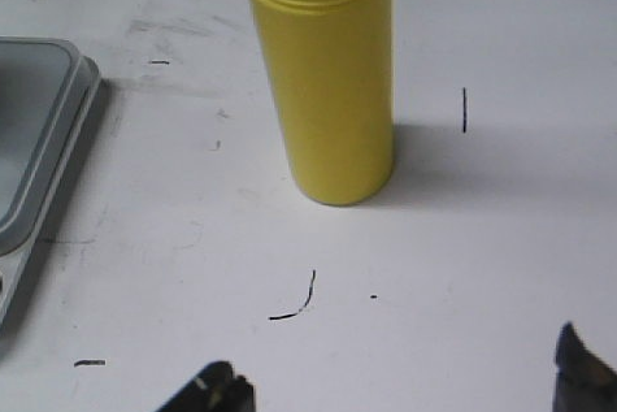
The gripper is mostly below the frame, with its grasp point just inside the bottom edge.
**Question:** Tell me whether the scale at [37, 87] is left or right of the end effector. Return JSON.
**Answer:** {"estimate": "left"}

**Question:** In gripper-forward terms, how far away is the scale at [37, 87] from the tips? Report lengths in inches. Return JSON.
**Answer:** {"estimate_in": 11.2}

